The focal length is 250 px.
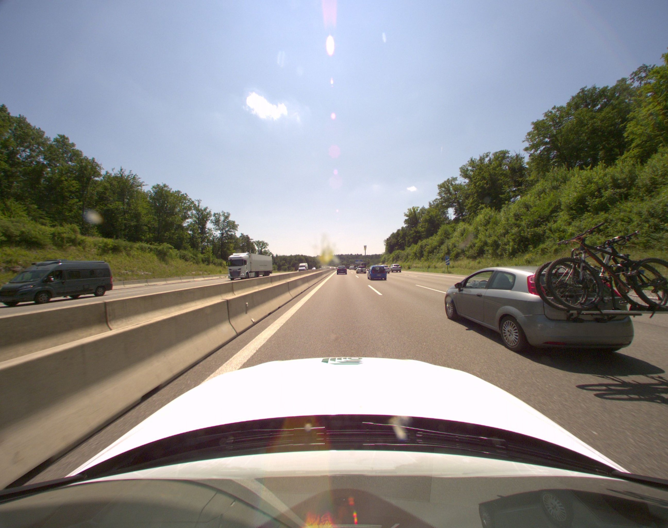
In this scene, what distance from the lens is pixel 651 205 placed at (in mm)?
18338

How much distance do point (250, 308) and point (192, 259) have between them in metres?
58.4

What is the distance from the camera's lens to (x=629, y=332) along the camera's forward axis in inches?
111

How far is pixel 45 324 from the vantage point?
4.15 meters

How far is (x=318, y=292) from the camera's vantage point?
556 inches

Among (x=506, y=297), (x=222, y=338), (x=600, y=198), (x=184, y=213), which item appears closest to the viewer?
(x=506, y=297)

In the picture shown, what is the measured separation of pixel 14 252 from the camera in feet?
87.4

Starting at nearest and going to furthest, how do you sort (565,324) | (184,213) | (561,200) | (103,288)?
(565,324)
(103,288)
(561,200)
(184,213)

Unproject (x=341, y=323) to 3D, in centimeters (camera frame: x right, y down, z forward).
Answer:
(7, 158, 654)

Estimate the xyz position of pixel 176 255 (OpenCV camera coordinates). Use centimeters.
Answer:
(-3429, -153, 5302)

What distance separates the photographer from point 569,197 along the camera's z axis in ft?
86.7

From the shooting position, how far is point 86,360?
244 centimetres

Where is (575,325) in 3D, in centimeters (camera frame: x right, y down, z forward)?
(298, 79, 315)

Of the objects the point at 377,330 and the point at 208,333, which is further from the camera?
the point at 377,330

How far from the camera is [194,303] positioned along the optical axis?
27.1 ft

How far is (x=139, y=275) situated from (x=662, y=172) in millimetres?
59733

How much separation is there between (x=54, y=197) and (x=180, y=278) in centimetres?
4479

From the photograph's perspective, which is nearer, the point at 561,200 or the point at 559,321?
the point at 559,321

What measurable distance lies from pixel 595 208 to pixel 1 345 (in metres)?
36.1

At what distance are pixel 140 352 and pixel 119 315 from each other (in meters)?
3.40

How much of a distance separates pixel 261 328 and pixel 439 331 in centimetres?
420

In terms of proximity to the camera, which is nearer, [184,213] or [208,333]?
[208,333]

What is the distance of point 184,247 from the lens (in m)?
71.3
